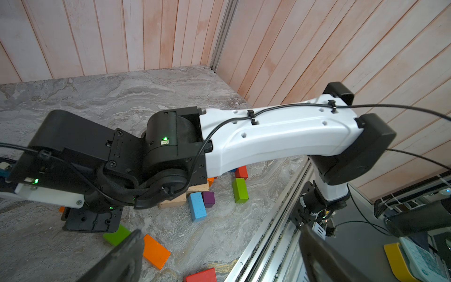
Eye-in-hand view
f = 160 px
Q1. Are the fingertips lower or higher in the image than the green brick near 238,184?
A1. lower

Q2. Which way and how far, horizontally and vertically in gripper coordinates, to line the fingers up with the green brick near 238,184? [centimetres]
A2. 4.9 centimetres to the right and 20.6 centimetres down

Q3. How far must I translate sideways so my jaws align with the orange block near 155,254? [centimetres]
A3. 12.0 centimetres to the left

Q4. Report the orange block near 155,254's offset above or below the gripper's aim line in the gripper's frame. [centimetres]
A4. 21.2 centimetres down

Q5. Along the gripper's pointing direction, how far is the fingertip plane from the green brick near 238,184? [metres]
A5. 0.285 metres

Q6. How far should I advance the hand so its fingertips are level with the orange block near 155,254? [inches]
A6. 4.4 inches

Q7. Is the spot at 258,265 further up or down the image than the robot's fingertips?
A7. down

